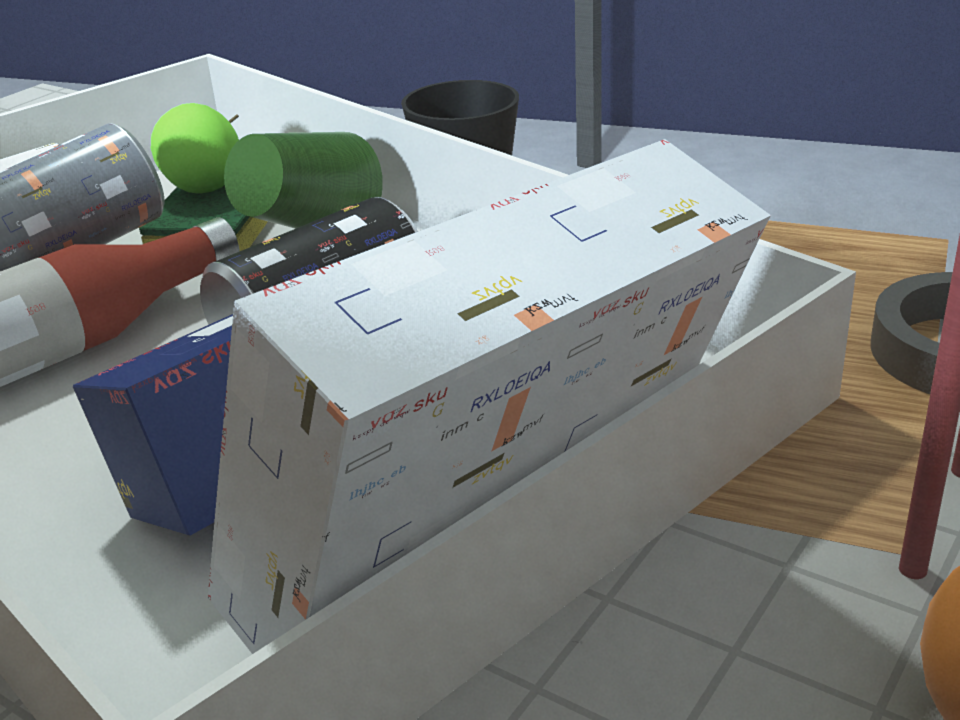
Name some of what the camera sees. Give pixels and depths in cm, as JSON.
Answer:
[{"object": "bottle", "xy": [94, 293], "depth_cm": 65.2}, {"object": "box", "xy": [456, 371], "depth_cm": 34.6}]

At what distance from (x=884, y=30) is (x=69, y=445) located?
2.667 meters

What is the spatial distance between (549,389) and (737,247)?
10.1cm

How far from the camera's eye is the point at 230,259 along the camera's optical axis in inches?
24.71

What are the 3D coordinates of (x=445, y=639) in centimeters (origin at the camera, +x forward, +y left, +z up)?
(43.0, 1.3, -10.6)

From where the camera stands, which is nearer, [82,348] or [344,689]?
[344,689]

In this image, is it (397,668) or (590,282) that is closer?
(590,282)

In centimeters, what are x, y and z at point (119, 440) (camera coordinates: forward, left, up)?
(50.7, 16.1, -3.6)

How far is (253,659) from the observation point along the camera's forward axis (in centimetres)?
36.5

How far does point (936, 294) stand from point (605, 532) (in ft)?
0.957

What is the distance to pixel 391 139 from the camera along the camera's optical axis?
79.5cm

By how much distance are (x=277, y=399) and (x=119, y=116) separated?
63.6cm

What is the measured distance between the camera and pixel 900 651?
0.451 meters

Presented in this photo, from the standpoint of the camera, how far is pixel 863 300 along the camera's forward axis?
2.252 ft

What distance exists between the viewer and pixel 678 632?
466 millimetres

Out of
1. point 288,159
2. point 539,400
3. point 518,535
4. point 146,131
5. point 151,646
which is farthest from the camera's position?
point 146,131

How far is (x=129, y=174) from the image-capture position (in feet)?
2.285

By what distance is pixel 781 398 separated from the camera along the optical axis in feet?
1.819
